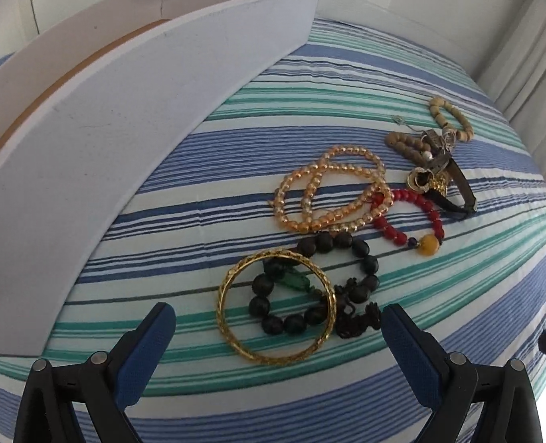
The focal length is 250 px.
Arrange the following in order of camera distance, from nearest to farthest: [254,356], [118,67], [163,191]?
[118,67]
[254,356]
[163,191]

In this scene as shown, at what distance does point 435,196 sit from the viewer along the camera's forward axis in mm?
185

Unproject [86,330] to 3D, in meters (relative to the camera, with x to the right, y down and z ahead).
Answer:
(-0.123, 0.069, 0.115)

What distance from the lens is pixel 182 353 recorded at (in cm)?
12.1

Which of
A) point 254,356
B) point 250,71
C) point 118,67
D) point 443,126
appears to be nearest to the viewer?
point 118,67

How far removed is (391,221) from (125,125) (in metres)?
0.197

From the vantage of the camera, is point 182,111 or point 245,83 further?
point 245,83

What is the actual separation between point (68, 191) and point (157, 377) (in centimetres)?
11.7

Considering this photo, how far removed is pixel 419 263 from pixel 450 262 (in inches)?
1.58

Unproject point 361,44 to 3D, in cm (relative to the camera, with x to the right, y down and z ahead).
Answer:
(16.5, -34.0, 35.6)

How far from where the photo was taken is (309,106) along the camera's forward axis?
0.226 m

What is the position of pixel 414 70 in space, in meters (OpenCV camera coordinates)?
(0.266, -0.294, 0.347)

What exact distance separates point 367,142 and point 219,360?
0.715ft

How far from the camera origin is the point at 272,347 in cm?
13.0

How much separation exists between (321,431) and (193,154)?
0.703 feet

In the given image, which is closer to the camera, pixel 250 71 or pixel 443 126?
pixel 250 71

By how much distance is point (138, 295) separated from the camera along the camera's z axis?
0.132 metres

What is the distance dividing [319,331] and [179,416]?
10.2 centimetres

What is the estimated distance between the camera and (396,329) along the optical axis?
8.8cm

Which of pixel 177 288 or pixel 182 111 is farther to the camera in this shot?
pixel 182 111

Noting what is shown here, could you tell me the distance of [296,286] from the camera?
5.73 inches

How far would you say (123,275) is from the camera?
13.5 centimetres

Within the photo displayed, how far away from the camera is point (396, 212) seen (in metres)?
0.182
